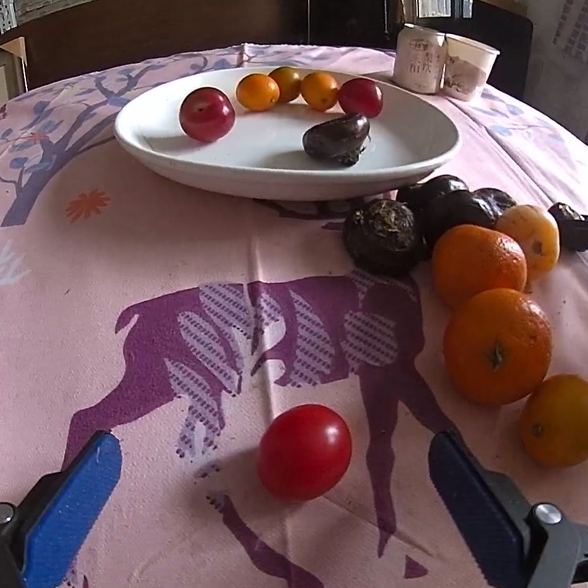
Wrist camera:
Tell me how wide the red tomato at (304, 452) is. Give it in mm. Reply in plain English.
roughly 30 millimeters

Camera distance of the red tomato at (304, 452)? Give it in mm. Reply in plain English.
Around 103 millimeters.

